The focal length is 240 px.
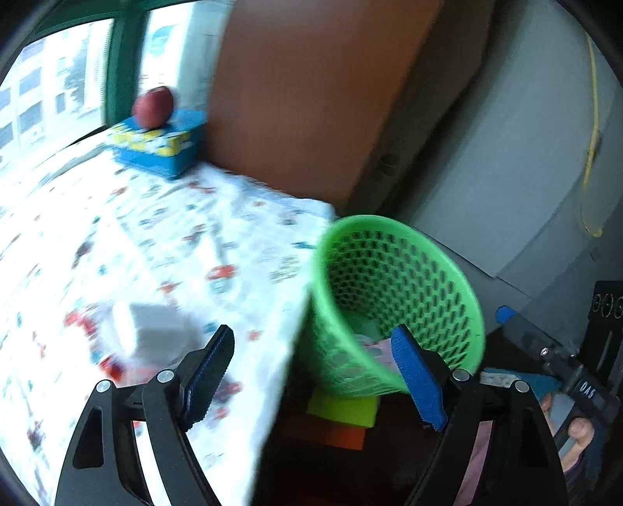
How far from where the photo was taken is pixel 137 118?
0.289 m

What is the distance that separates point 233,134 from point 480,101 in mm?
554

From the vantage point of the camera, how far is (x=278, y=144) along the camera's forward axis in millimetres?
355

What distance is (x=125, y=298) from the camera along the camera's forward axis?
0.218 m

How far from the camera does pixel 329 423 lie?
42.2 cm

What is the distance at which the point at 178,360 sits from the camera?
182mm

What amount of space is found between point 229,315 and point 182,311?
0.177 ft

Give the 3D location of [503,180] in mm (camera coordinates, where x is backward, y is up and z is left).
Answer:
(-434, 215, -488)

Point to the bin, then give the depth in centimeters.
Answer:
[405, 296], 42.8 centimeters

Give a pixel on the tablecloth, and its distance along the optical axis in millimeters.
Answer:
(163, 241), 284 millimeters

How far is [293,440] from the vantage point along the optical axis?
38.7 cm

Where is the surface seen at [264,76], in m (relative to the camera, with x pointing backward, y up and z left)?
(-0.276, 0.288, 0.071)

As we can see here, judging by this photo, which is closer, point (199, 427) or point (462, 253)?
point (199, 427)

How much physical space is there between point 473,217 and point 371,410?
21.46 inches

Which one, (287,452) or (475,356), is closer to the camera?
(475,356)

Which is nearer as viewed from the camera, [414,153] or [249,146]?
[249,146]

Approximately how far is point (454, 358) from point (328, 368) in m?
0.182

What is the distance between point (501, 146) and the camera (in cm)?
38.3

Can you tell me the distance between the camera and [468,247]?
603 millimetres
